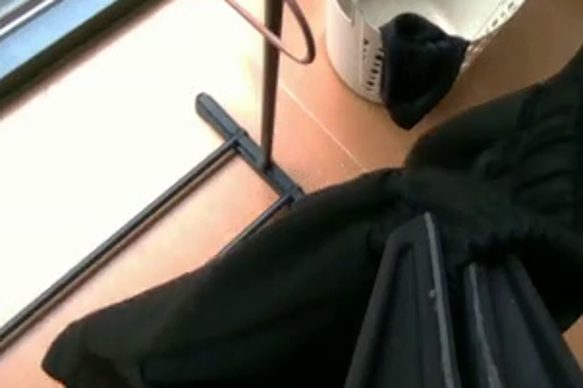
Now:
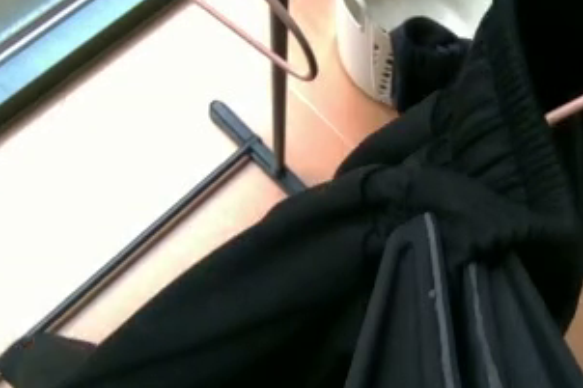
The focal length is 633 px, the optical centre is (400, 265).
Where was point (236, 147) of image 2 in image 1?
[222, 141]
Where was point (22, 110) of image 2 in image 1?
[3, 99]
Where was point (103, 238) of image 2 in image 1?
[85, 229]
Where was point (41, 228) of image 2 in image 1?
[21, 218]
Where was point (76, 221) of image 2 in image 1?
[57, 211]
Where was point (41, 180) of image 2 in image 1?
[22, 169]
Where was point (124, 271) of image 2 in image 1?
[106, 263]
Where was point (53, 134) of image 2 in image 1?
[35, 123]
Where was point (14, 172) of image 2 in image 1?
out of view
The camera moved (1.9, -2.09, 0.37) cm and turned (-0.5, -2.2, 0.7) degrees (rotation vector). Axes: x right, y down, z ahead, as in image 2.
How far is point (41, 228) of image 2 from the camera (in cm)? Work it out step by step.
Match in image 1: (21, 218)
Lens distortion: small
Corrected for the turn = (21, 218) rotated by (0.5, 2.2, -0.7) degrees = (52, 218)
Shift in x = 52 - 41 = 11 px
Pixels from centre = 52 - 400 = -348 px
Depth = (focal length * move right - pixels from centre * move ahead) / shift = (633 * 1.9 - (-348) * 0.37) / 11 = (1202.7 - (-128.76)) / 11 = 1331.46 / 11 = 121.0 cm
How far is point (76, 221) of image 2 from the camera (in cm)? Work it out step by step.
Match in image 1: (57, 211)
Lens distortion: small
Corrected for the turn = (57, 211) rotated by (0.5, 2.2, -0.7) degrees = (87, 211)
Shift in x = 87 - 76 = 11 px
Pixels from centre = 87 - 400 = -313 px
Depth = (focal length * move right - pixels from centre * move ahead) / shift = (633 * 1.9 - (-313) * 0.37) / 11 = (1202.7 - (-115.81)) / 11 = 1318.51 / 11 = 119.9 cm
